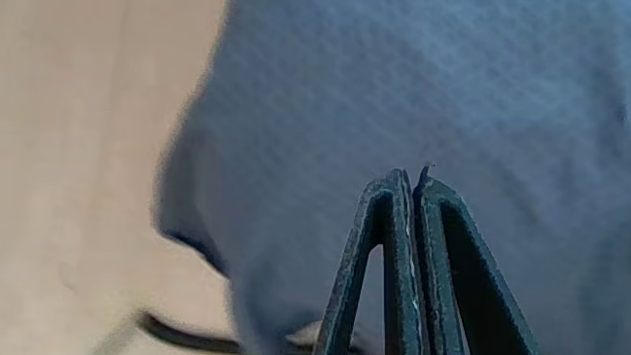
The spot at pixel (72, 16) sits 113.0 centimeters from the camera.
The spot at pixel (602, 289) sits 30.7 centimeters from the camera.
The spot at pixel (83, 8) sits 113.5 centimeters from the camera.
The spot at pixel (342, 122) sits 28.9 centimeters from the camera.
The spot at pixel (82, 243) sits 93.5 centimeters from the camera.
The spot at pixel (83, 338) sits 87.8 centimeters from the camera.
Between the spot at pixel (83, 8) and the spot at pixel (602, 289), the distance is 105.0 centimeters.
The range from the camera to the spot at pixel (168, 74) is 103.4 centimeters.
